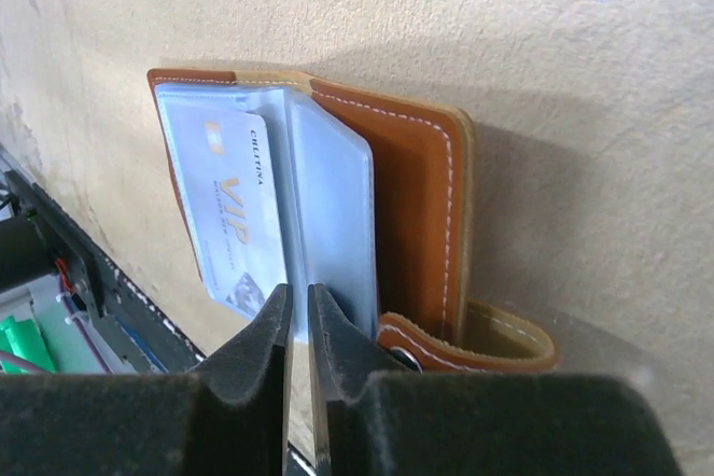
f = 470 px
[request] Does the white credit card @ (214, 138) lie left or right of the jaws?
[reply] The white credit card @ (214, 138)? left.
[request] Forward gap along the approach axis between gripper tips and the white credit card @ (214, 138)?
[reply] 5 centimetres in the pointing direction.
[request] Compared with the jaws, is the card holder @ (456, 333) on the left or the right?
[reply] It's right for the card holder @ (456, 333).
